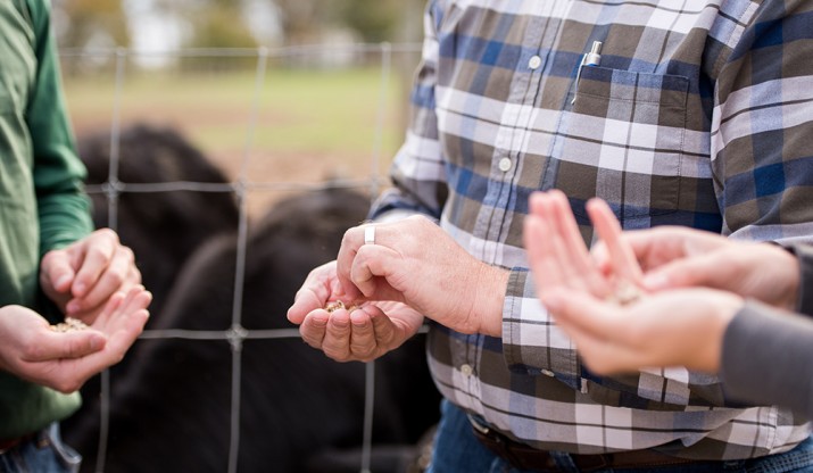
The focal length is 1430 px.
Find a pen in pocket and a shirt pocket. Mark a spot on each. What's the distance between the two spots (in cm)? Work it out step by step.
Pen in pocket: at (588, 61), depth ≈ 137.5 cm
Shirt pocket: at (624, 141), depth ≈ 135.3 cm
Gap in the image plane ≈ 8.4 cm
Depth gap = 137.5 − 135.3 = 2.2 cm
Straight-line distance = √(gap in the image plane² + depth gap²) = √(8.4² + 2.2²) = 8.7 cm
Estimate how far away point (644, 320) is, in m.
1.018
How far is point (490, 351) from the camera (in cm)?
142.5
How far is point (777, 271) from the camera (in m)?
1.073
